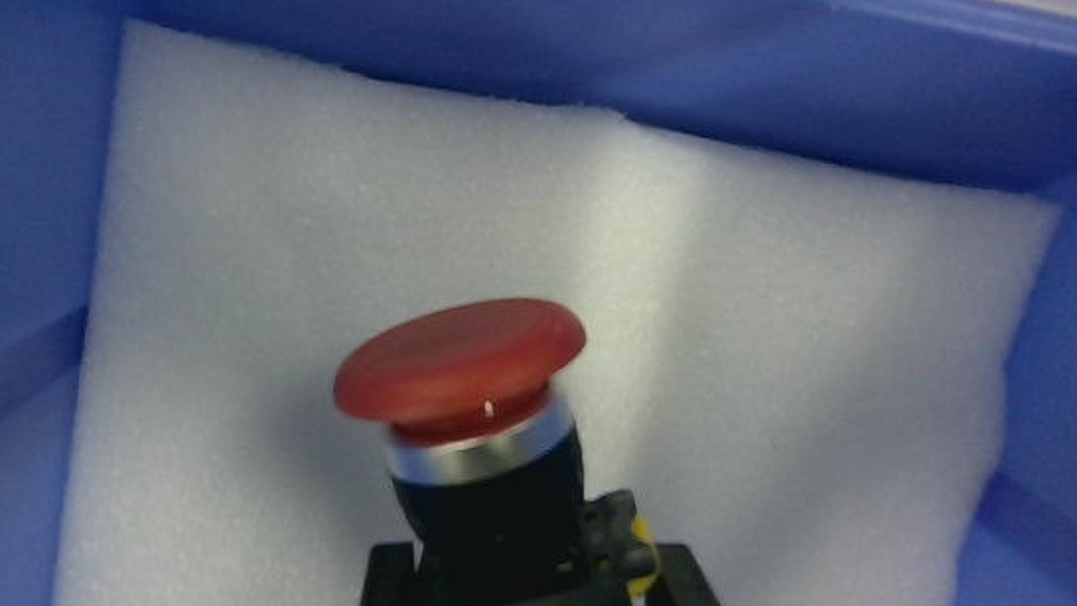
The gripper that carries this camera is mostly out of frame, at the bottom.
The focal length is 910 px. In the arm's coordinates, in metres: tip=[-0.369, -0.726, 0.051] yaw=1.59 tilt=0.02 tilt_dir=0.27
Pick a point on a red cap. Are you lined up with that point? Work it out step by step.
Red cap: at (460, 374)
Spot straight below the gripper: (531, 603)
Error right in the image ≈ -0.011 m
Error up in the image ≈ 0.046 m
Image right, in the arm's axes = (cos(yaw), sin(yaw)) = (cos(1.59), sin(1.59)) = (-0.019, 1.000)
Image up, in the arm's axes = (-sin(yaw), cos(yaw)) = (-1.000, -0.019)
Move = error right × image right + error up × image up = -0.011 × (-0.019, 1.000) + 0.046 × (-1.000, -0.019) = (-0.046, -0.012) m
New position = tip + move = (-0.369, -0.726) + (-0.046, -0.012) = (-0.415, -0.738) m
Length of the move = √((-0.046)² + (-0.012)²) = 0.048 m
Lined up (within 0.02 m)? 0.048 ≥ 0.02, so no
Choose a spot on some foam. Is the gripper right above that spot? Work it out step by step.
Foam: at (788, 379)
Spot straight below the gripper: (531, 603)
Error right in the image ≈ 0.053 m
Error up in the image ≈ 0.033 m
Image right, in the arm's axes = (cos(yaw), sin(yaw)) = (cos(1.59), sin(1.59)) = (-0.019, 1.000)
Image up, in the arm's axes = (-sin(yaw), cos(yaw)) = (-1.000, -0.019)
Move = error right × image right + error up × image up = 0.053 × (-0.019, 1.000) + 0.033 × (-1.000, -0.019) = (-0.034, 0.052) m
New position = tip + move = (-0.369, -0.726) + (-0.034, 0.052) = (-0.403, -0.674) m
Length of the move = √((-0.034)² + 0.052²) = 0.062 m
Lined up (within 0.02 m)? 0.062 ≥ 0.02, so no
